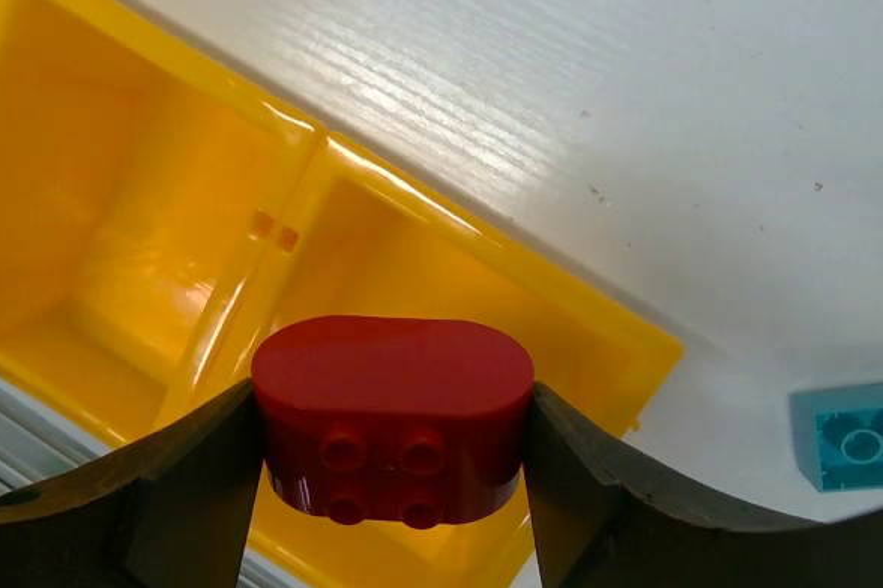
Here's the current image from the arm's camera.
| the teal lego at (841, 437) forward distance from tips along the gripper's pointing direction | 2.2 centimetres. |
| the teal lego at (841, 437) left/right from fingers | Right by 15.8 centimetres. |
